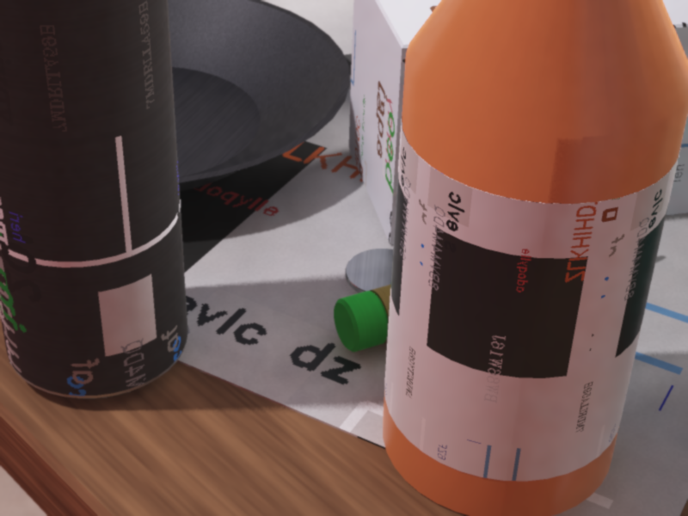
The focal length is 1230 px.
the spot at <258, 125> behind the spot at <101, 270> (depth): 14.9cm
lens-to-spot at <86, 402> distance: 35.2cm
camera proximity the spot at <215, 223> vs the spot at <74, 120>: the spot at <74, 120>
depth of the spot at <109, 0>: 28.2cm
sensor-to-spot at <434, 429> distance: 31.0cm
